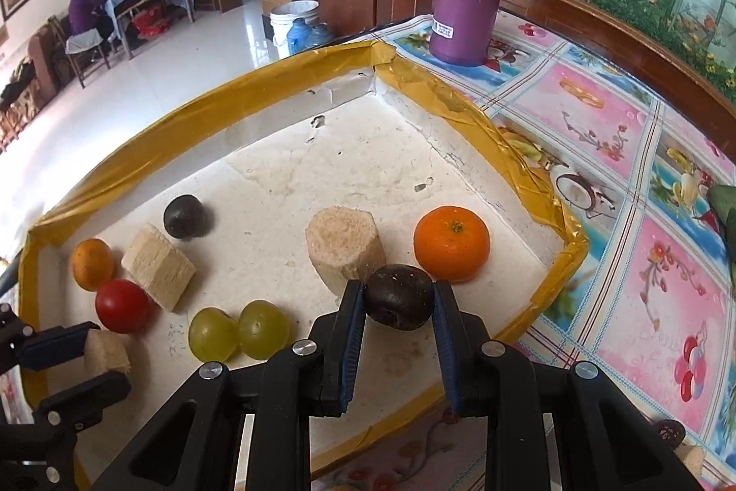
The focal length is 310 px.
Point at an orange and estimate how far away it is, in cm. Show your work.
Pixel: (451, 239)
Edges: (413, 243), (489, 243)
Apparent size = 489 - 413 = 76 px
Physical size ≈ 3.4 cm
Distance = focal length × physical size / apparent size = 310 × 3.4 / 76 = 13.9 cm
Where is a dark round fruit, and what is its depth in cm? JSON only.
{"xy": [397, 296], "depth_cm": 11.0}
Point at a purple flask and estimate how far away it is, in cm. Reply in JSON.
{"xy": [466, 3], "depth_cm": 23.6}
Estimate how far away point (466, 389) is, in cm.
6.7
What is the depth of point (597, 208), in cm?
18.4
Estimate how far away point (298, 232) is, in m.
0.160
